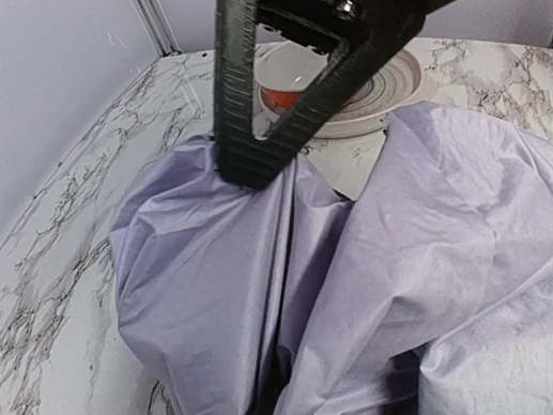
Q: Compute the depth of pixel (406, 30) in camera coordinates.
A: ~0.098 meters
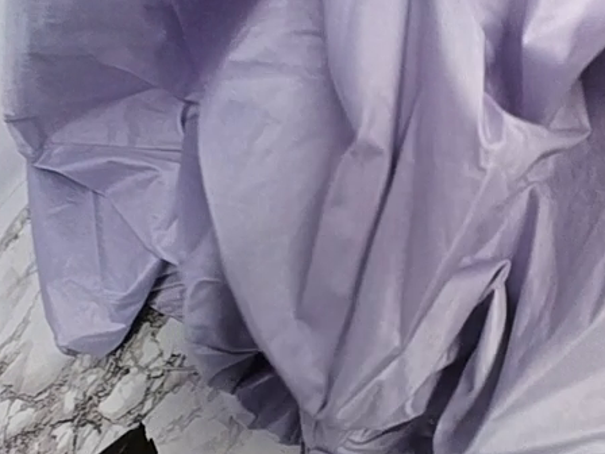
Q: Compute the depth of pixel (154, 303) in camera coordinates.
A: ~0.283 meters
